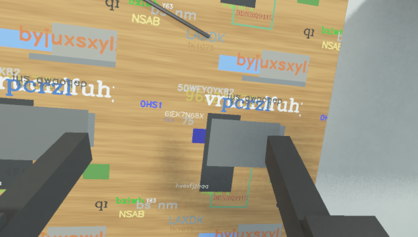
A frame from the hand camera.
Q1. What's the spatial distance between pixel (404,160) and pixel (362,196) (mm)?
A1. That's roughly 280 millimetres.

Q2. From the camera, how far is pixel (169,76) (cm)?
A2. Its depth is about 27 centimetres.

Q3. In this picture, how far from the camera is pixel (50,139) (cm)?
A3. Around 27 centimetres.

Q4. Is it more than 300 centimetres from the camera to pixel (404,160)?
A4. no

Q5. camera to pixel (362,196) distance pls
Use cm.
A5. Maybe 138 centimetres.

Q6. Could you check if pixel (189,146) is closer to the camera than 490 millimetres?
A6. yes

